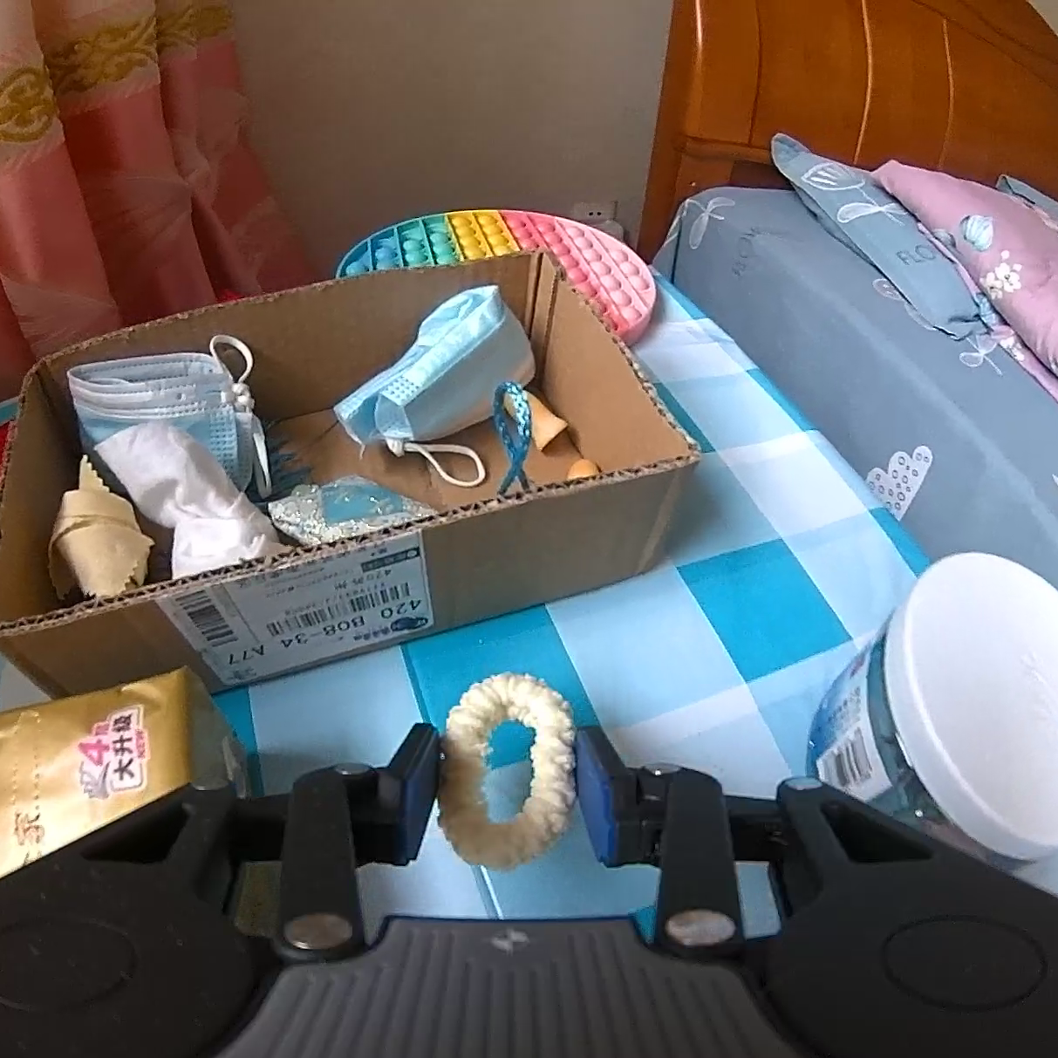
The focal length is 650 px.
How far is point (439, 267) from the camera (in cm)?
24.6
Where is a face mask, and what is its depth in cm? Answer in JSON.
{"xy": [470, 348], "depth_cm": 23.6}
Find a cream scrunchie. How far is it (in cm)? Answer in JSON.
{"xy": [518, 699], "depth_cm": 15.8}
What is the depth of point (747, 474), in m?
0.29
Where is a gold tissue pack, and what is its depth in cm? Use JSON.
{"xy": [15, 785], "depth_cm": 12.2}
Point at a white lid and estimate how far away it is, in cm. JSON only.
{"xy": [1007, 710], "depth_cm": 13.7}
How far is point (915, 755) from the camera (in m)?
0.14
